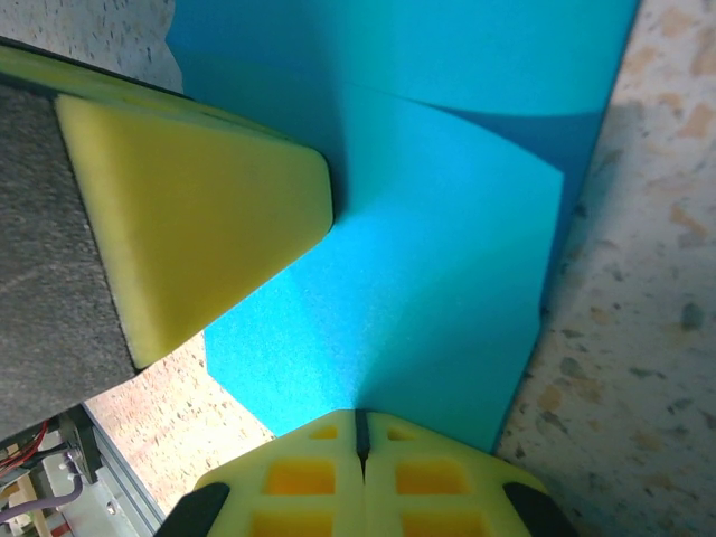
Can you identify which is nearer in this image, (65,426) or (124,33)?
(124,33)

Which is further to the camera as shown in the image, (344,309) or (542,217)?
(344,309)

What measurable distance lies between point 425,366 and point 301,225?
3.2cm

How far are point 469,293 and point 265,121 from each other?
0.05 m

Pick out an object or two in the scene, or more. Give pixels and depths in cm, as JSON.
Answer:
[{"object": "paper", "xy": [449, 281], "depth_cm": 6.8}]

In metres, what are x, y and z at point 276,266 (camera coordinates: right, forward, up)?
(-0.013, 0.070, 0.001)

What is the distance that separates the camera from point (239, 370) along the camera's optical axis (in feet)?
0.41

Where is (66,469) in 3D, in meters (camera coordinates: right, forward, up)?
(-0.286, 0.422, -0.191)

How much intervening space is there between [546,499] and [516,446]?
0.01m

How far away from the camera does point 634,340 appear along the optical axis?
53 mm

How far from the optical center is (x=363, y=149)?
7.3 centimetres

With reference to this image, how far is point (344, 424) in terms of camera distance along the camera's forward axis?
0.270ft

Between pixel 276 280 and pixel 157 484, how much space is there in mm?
204

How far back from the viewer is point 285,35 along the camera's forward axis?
77mm

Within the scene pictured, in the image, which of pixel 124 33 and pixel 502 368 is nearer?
pixel 502 368

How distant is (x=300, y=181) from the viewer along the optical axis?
0.232 feet

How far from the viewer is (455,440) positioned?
75mm

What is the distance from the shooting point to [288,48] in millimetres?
78
